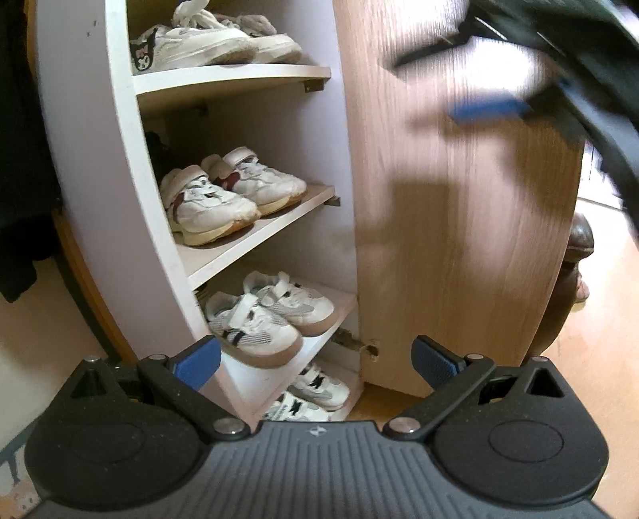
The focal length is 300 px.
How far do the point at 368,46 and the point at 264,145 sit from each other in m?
0.216

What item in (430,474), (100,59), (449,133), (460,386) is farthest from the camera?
(449,133)

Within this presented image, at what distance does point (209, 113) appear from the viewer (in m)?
0.446

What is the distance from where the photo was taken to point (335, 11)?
10.26 inches

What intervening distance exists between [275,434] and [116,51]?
0.205 metres

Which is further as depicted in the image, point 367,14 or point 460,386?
point 367,14

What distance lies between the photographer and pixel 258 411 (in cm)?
32.0

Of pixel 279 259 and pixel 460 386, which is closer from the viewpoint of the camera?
pixel 460 386

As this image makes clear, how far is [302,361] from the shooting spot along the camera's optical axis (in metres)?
0.385

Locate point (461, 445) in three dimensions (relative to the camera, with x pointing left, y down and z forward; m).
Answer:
(-0.030, 0.037, 0.049)

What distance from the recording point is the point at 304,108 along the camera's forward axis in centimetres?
36.0

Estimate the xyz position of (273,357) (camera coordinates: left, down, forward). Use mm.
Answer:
(54, 114, 365)

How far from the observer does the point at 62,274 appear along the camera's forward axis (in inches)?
22.42

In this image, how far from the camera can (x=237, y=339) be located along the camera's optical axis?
38.0 centimetres

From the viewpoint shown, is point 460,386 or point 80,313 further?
point 80,313

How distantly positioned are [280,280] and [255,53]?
0.961 ft

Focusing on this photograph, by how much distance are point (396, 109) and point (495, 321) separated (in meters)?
0.313

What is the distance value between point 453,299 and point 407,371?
0.195m

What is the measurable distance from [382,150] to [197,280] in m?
0.253

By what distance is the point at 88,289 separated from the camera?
1.635ft

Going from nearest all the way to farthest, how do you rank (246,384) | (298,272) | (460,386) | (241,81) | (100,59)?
(460,386), (100,59), (241,81), (246,384), (298,272)

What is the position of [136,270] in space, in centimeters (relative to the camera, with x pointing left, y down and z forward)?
(15.9, 0.4, 23.4)

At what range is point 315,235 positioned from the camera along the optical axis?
464 mm
